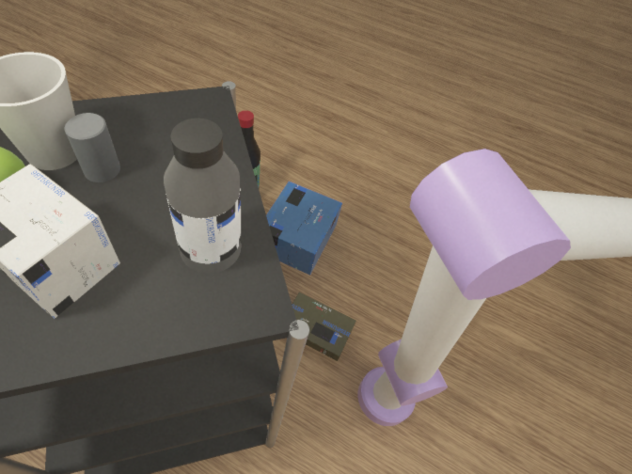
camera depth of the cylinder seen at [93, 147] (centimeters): 33.4
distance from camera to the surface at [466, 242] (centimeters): 27.3
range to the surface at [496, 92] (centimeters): 133.1
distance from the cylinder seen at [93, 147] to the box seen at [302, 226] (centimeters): 54.0
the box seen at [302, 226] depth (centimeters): 84.9
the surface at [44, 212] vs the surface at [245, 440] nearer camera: surface at [44, 212]
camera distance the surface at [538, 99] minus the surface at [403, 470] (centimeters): 63.7
